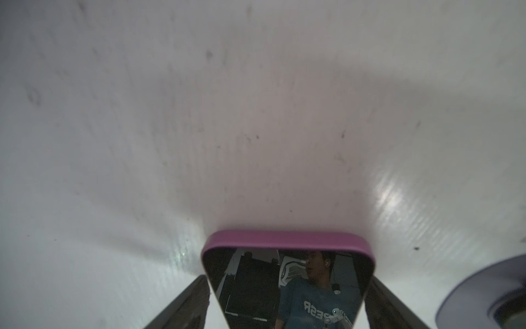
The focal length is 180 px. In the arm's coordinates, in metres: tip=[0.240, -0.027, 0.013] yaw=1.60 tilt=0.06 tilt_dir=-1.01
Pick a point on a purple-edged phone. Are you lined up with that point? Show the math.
Purple-edged phone: pixel (289, 280)
Going straight down, the gripper lands at: (279, 280)
Gap right in the picture: about 0.005 m
Gap up in the picture: about 0.011 m
Picture right, in the arm's axes = (cos(yaw), sin(yaw)) = (cos(1.60), sin(1.60)) = (-0.029, 1.000)
Picture up, in the arm's axes = (-sin(yaw), cos(yaw)) = (-1.000, -0.029)
Move = gap right * picture right + gap up * picture up = 0.005 * (-0.029, 1.000) + 0.011 * (-1.000, -0.029) = (-0.011, 0.005) m
New position = tip + move = (0.240, -0.027) + (-0.011, 0.005) = (0.229, -0.022) m
Length of the move = sqrt((-0.011)^2 + 0.005^2) = 0.012 m
Lined up (within 0.02 m)? 0.012 < 0.02, so yes
